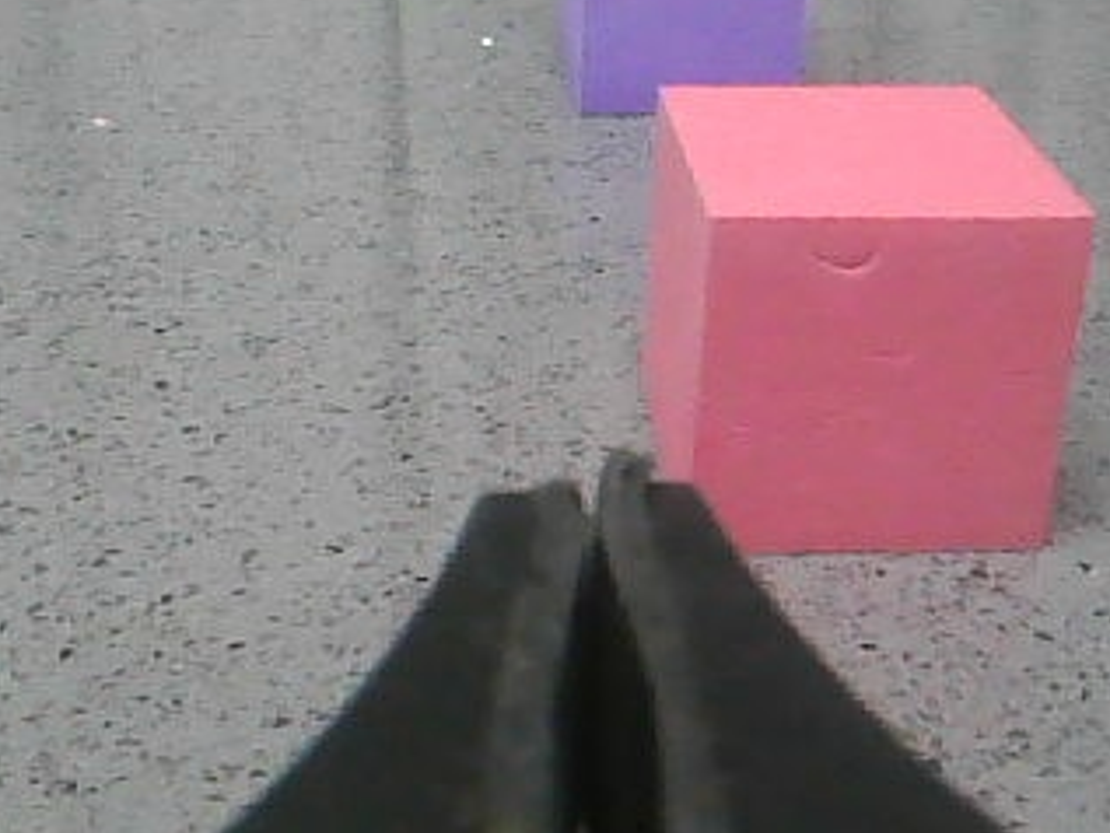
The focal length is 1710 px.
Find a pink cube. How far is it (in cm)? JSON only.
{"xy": [873, 253], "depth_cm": 25.5}
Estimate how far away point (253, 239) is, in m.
0.39
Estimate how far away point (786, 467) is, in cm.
27.0
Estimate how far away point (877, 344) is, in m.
0.26
